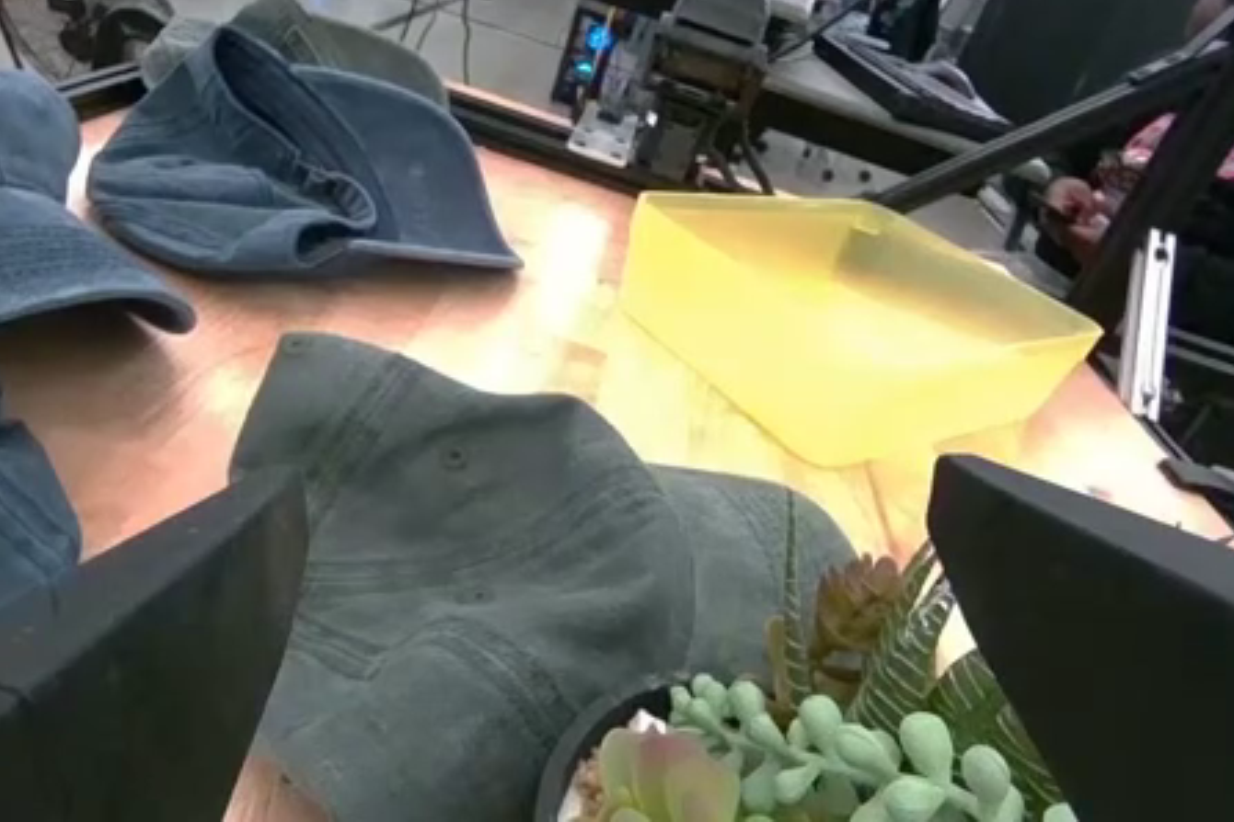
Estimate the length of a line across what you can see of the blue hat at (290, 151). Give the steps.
Real size ~ 21.3 cm
Opposite edges: (103, 151), (473, 151)
Size in the image = 473 - 103 = 370 px
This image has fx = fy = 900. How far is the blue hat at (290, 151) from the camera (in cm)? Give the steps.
Depth = focal length * real size / size in the image = 900 * 21.3 / 370 = 51.8 cm
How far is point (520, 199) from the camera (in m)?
0.660
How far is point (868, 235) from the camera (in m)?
0.668
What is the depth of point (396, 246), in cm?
45.4
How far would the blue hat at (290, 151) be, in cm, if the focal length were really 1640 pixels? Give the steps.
Depth = focal length * real size / size in the image = 1640 * 21.3 / 370 = 94.4 cm
